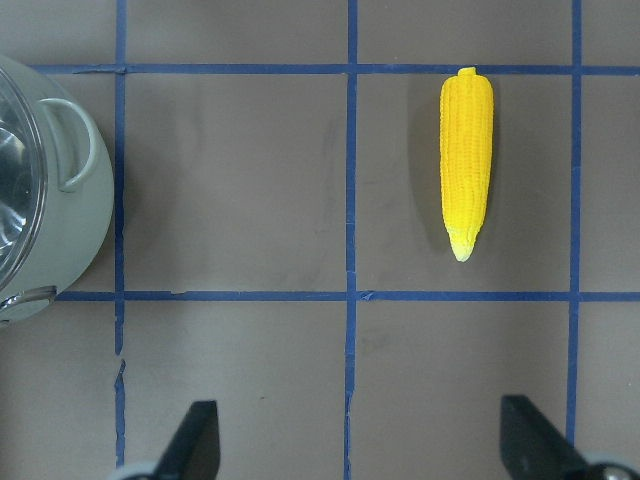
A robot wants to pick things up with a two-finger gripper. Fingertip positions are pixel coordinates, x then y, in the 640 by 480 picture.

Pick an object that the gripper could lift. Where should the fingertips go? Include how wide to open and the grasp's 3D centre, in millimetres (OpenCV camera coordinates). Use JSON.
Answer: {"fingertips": [[427, 166], [494, 167]], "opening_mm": 68, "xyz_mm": [142, -76, 473]}

